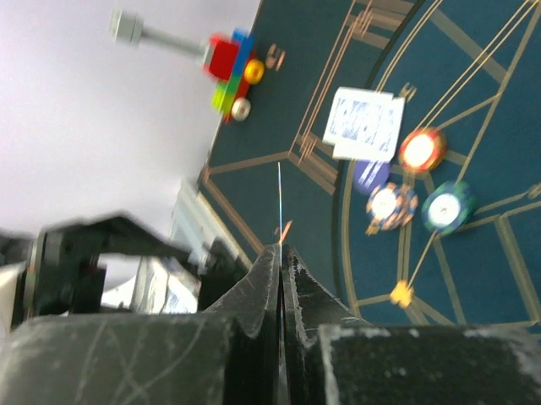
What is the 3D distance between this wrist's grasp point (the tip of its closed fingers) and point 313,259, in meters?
0.339

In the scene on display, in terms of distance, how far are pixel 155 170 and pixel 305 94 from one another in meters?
0.386

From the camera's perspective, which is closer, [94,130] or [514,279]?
[514,279]

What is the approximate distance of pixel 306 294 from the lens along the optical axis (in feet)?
0.296

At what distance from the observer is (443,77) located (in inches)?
13.75

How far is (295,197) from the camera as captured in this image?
1.695 feet

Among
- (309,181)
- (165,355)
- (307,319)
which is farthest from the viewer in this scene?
(309,181)

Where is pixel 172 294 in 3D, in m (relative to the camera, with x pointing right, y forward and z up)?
(-0.077, 0.291, -0.073)

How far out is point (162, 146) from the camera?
2.409ft

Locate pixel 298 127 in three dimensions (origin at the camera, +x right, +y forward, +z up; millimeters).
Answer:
(40, 518, 105)

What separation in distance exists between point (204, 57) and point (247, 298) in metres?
0.528

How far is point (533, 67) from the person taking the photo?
288 mm

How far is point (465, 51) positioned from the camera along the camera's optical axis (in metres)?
0.333

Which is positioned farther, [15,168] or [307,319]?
[15,168]

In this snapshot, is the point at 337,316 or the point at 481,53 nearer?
the point at 337,316

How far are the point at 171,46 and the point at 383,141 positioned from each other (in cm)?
33.4

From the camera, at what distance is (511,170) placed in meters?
0.297

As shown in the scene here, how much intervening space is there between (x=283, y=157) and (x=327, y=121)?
3.74 inches

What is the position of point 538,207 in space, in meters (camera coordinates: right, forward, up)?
(0.213, 0.280, -0.004)

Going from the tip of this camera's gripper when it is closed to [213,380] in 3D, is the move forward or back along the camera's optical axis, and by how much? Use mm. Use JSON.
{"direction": "back", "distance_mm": 115}

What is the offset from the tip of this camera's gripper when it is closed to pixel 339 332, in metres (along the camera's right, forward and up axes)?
(0.002, -0.115, 0.016)

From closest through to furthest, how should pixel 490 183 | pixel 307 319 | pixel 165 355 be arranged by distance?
pixel 165 355, pixel 307 319, pixel 490 183

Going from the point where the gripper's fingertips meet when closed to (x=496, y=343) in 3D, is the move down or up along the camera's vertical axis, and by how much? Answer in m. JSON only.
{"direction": "up", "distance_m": 0.016}

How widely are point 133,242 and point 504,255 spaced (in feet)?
1.029

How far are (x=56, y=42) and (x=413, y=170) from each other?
538 millimetres

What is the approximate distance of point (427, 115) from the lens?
0.360 m

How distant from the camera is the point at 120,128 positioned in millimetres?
672
